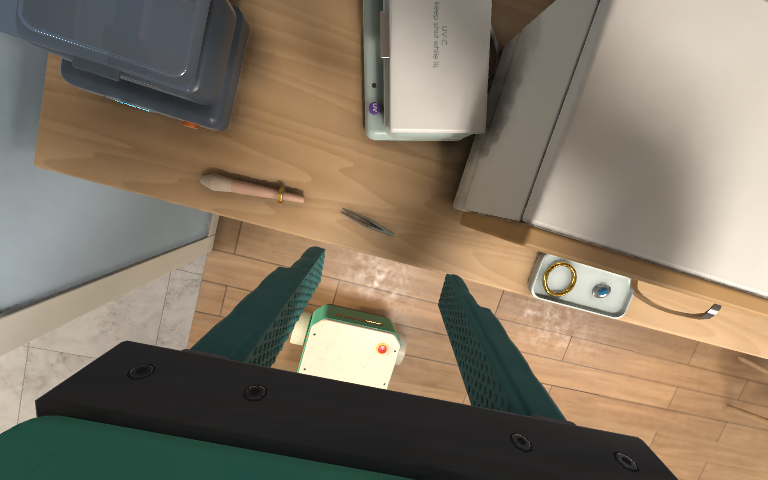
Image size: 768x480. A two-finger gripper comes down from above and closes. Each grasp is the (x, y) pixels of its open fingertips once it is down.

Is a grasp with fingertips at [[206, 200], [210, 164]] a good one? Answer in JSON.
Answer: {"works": false, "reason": "off_balance"}

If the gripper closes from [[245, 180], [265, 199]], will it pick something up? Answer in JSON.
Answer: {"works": false, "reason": "too_narrow"}

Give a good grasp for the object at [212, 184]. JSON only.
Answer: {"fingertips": [[253, 202], [257, 176]]}

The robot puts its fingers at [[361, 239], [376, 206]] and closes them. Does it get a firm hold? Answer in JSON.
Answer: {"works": true}

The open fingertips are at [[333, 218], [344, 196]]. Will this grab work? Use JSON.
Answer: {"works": false, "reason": "slips"}

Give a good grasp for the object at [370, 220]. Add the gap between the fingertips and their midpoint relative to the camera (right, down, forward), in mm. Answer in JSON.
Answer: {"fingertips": [[361, 233], [373, 211]], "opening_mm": 39, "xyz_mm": [-26, -27, 479]}

